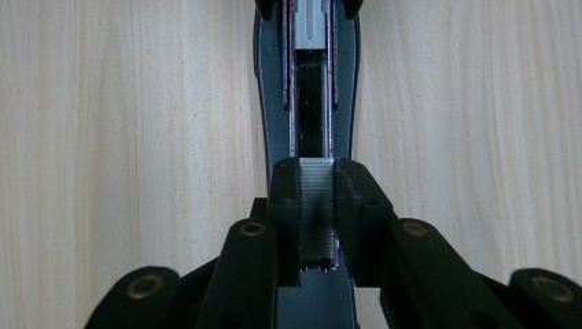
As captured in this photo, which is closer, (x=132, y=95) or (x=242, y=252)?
(x=242, y=252)

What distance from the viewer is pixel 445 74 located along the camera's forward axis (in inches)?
6.23

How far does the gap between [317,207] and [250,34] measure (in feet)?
0.353

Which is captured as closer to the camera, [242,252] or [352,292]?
[242,252]

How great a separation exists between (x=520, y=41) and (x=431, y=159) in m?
0.079

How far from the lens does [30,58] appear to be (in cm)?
16.5

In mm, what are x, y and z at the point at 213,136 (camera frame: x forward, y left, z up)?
(161, 41, 15)

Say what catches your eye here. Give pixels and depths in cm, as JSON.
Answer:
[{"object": "open staple channel", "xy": [312, 103], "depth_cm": 11.8}]

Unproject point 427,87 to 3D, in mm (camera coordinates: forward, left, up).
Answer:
(158, -73, 41)

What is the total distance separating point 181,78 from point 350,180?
0.119 metres

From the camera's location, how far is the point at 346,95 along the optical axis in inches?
5.73

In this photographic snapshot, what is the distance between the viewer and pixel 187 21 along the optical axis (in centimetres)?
16.3

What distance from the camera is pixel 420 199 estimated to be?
0.157 m

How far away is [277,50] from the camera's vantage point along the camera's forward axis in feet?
0.467

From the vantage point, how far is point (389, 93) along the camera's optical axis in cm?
15.9

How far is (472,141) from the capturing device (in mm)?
157

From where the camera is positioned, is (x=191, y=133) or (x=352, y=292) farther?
(x=191, y=133)

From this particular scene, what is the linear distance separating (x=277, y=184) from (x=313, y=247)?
0.033 metres
